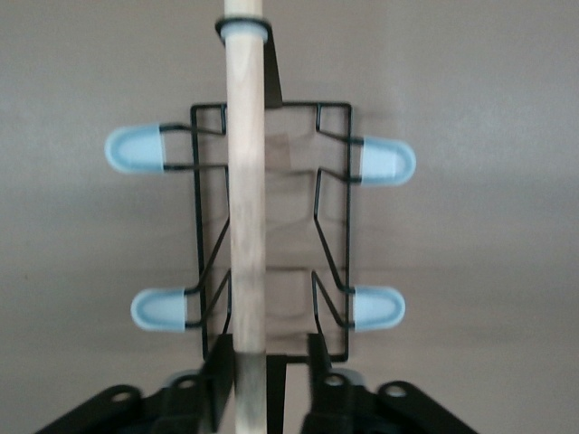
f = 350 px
How far does the surface at 377,113 lie from the point of view of this shot? Use centimeters. Answer: Somewhere near 29.6 centimetres.
How far does the surface at 76,389 lie from the point of view of this shot? Use centimeters. Answer: Somewhere near 33.1 centimetres.
How far does the surface at 458,151 lie from the point of view of this shot? Use centimeters. Answer: Somewhere near 30.0 centimetres.
How far does the surface at 424,367 lie from the point of view of this shot? Use centimeters. Answer: Somewhere near 32.9 centimetres.
How far does the surface at 459,252 lie from the point of view of this shot? Use centimeters. Answer: Somewhere near 31.3 centimetres.
How far does the surface at 526,146 lie from the point of view of this shot? Use centimeters. Answer: Somewhere near 30.0 centimetres.
